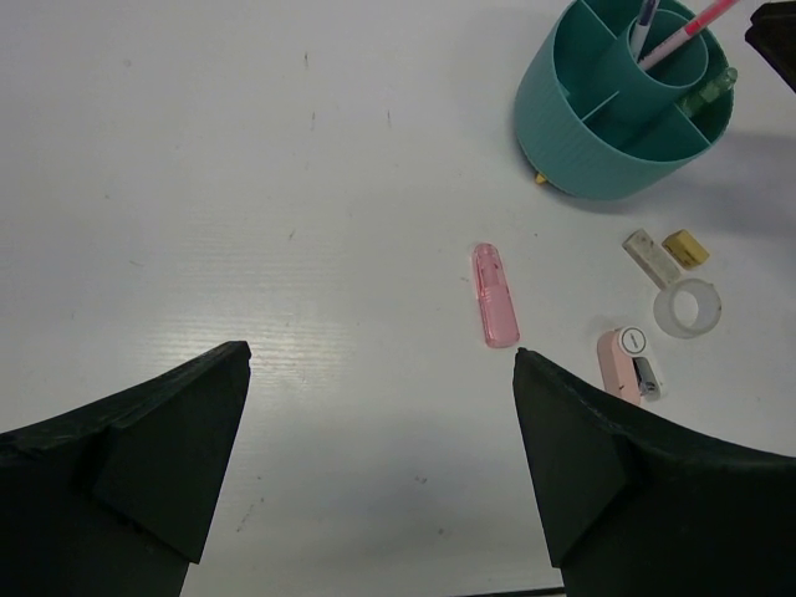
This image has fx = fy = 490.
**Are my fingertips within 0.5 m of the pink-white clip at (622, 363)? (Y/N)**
Y

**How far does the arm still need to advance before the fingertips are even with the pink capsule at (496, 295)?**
6.7 in

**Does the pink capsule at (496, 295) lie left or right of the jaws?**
right

